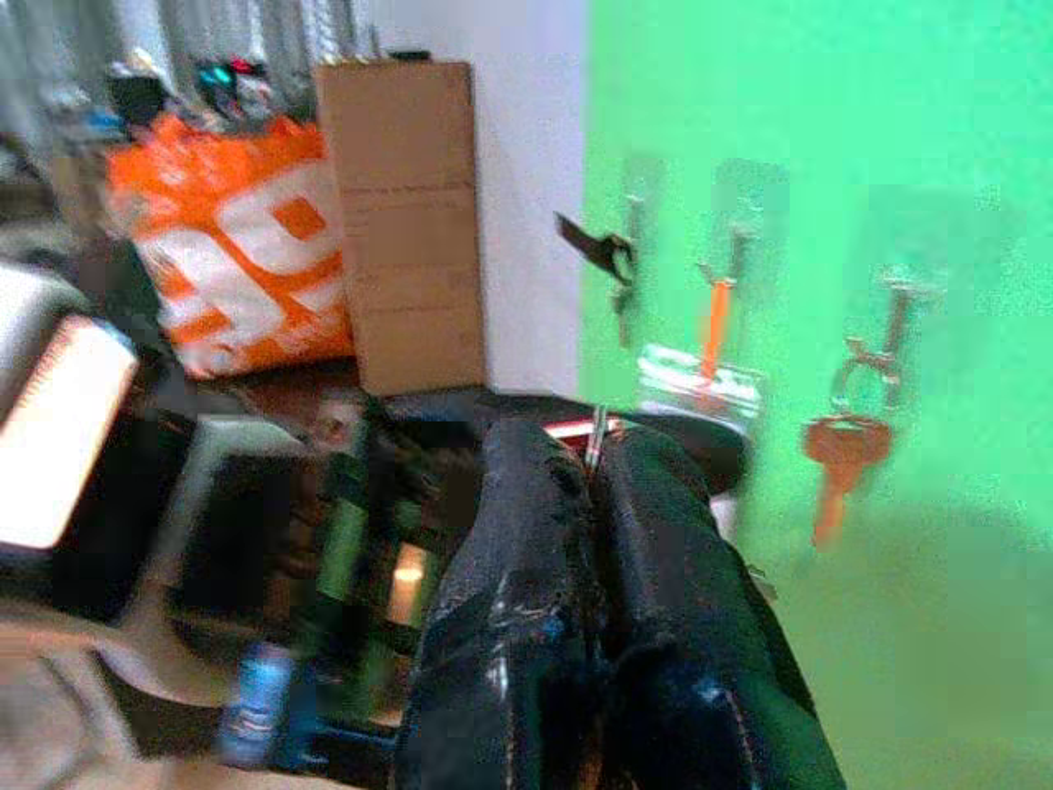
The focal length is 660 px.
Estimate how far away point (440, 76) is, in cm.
75.1
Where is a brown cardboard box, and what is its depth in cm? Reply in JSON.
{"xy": [407, 321], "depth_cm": 84.4}
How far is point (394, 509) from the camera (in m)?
0.152
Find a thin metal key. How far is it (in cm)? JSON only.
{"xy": [846, 443], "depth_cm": 21.2}
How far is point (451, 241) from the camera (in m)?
0.818
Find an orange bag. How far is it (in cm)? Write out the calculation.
Pixel: (236, 231)
Edge pixels: (213, 136), (252, 369)
Apparent size = sqrt((252 - 213)^2 + (369 - 136)^2) = 236 px
Actual size: about 30.3 cm
Depth = focal length * actual size / apparent size = 660 * 30.3 / 236 = 84.7 cm
